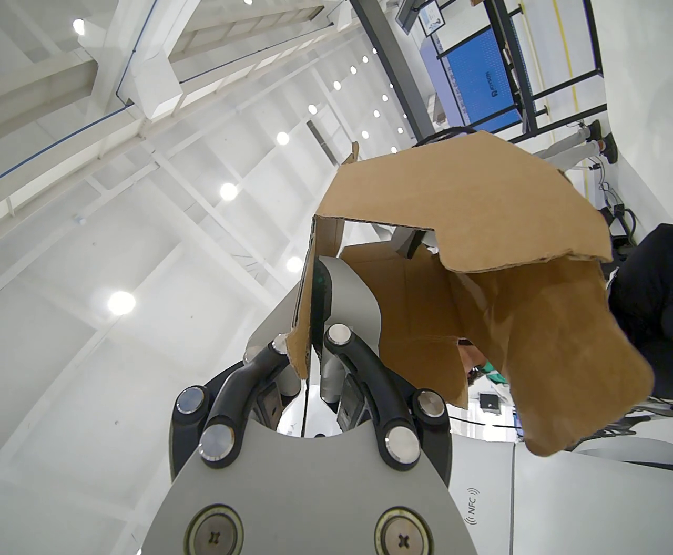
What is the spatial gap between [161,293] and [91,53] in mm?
2738

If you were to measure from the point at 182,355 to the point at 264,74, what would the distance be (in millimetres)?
4274

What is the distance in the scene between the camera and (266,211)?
3.825 m

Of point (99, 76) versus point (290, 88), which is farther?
point (290, 88)

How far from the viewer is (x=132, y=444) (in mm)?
2545

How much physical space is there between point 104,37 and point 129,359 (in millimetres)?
3555

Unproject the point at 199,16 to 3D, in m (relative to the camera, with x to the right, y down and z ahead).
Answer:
(-1.573, -3.253, 3.082)

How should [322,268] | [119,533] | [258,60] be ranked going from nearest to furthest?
[322,268] < [119,533] < [258,60]

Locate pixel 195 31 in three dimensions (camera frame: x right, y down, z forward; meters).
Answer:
(-1.640, -3.081, 3.148)

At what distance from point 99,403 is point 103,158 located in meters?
2.563

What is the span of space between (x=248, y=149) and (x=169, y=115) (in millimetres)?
1066

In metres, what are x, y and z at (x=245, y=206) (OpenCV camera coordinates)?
(-1.107, -0.882, 3.670)

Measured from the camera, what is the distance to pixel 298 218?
4146mm

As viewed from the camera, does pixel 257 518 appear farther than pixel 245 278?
No

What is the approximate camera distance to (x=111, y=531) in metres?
2.325

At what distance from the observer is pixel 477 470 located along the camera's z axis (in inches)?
11.62

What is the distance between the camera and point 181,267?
304.0 cm

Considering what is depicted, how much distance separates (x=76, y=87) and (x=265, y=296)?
3.178 meters

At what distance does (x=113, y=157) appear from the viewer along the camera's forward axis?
9.054 feet

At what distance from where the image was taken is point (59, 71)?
7.538 ft

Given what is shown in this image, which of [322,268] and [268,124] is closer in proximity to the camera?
[322,268]

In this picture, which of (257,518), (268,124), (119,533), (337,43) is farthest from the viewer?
(337,43)

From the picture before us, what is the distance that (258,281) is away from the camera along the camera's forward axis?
3.612 metres
